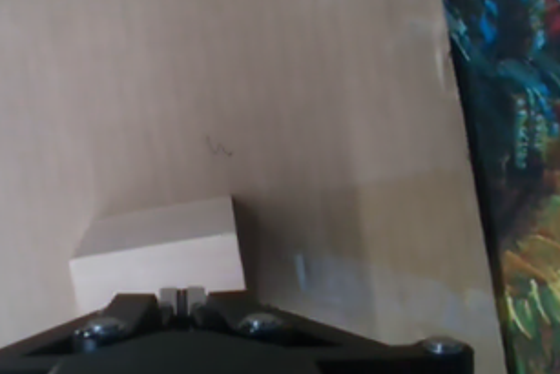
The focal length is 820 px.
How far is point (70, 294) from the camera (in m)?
0.347
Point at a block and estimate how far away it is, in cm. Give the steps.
Pixel: (165, 247)
Endpoints: (70, 268), (237, 242)
Span in the image = sqrt((237 - 70)**2 + (268 - 242)**2) = 169 px
True span ~ 6.0 cm
Distance from the camera = focal length * true span / span in the image = 820 * 6.0 / 169 = 29.1 cm
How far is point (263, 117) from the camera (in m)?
0.343
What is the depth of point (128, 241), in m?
0.300
